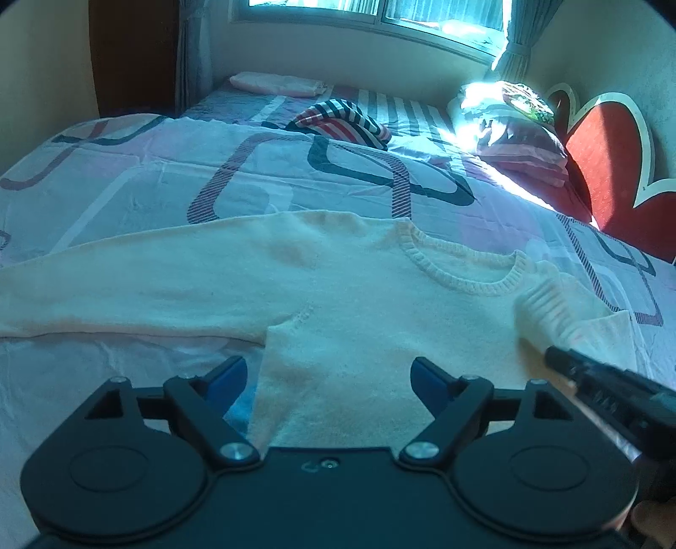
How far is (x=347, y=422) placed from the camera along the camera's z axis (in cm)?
20.3

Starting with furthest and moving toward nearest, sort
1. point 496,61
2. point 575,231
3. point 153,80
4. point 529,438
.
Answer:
1. point 153,80
2. point 496,61
3. point 575,231
4. point 529,438

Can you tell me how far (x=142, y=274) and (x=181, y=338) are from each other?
0.086 metres

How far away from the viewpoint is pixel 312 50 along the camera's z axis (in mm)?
1469

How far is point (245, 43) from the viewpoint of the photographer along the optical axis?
1427 millimetres

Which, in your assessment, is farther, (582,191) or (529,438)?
(582,191)

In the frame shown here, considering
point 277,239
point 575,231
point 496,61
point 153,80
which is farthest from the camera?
point 153,80

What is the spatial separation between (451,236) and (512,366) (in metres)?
0.177

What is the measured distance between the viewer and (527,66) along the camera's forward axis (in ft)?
4.106

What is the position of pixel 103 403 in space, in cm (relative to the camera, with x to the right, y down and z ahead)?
(-7.1, 3.6, 7.4)

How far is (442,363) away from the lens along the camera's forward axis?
0.245m

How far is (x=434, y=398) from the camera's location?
0.118 metres

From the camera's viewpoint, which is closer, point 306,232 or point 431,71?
point 306,232

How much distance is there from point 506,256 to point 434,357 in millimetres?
195

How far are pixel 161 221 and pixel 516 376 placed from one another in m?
0.394

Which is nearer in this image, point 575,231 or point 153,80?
point 575,231

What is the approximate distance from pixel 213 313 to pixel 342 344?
10.8 cm

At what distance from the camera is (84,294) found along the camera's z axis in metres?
0.229

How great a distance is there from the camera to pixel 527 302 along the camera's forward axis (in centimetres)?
26.7

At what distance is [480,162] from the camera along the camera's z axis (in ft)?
3.831

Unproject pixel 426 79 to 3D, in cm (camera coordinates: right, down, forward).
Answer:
(57.3, -124.2, 153.0)

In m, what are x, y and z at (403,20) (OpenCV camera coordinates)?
(0.439, -1.622, 1.371)

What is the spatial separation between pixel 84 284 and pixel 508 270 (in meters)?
0.463
